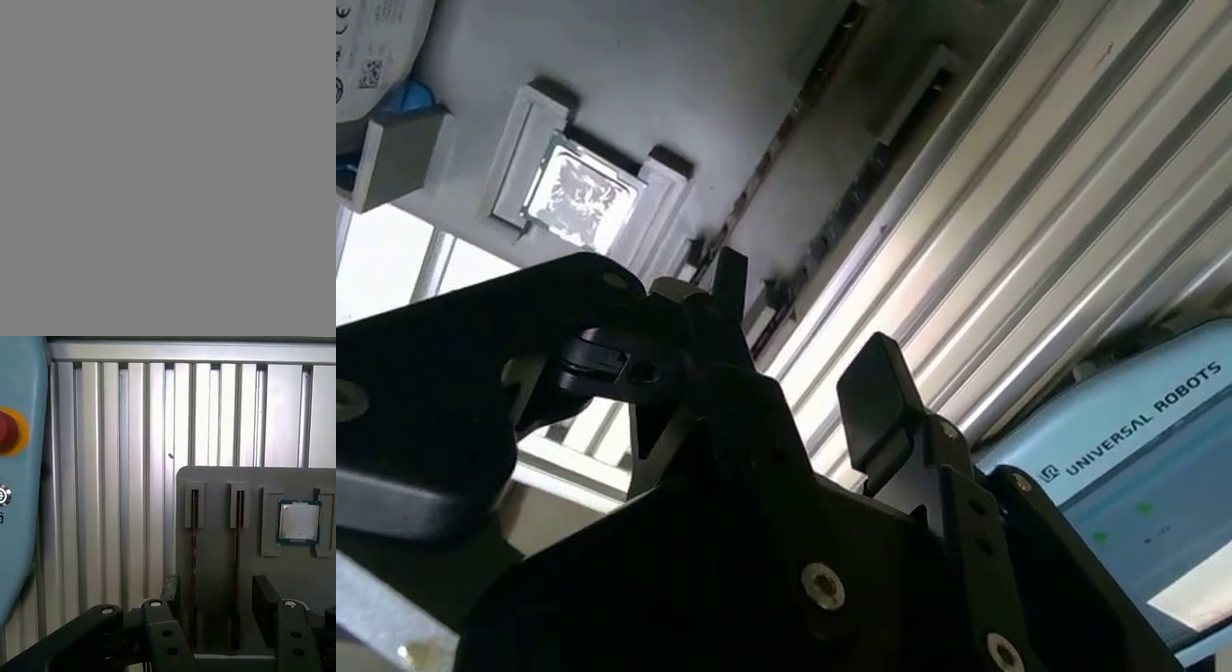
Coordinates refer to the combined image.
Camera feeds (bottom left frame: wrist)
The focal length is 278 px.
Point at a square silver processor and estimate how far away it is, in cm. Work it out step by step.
Pixel: (299, 521)
Edge pixels: (278, 520), (320, 523)
Span in pixels = √((320 − 278)² + (523 − 520)²) = 42 px
True span ≈ 3.5 cm
Distance = focal length × true span / span in pixels = 278 × 3.5 / 42 = 23.2 cm
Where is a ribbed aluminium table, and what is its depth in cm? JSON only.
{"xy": [112, 442], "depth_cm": 24.3}
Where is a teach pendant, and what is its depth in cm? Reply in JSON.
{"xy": [7, 510], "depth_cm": 21.6}
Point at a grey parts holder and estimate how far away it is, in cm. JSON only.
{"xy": [216, 486], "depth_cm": 23.6}
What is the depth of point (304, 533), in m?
0.231
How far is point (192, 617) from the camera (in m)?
0.239
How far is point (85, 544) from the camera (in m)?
0.253
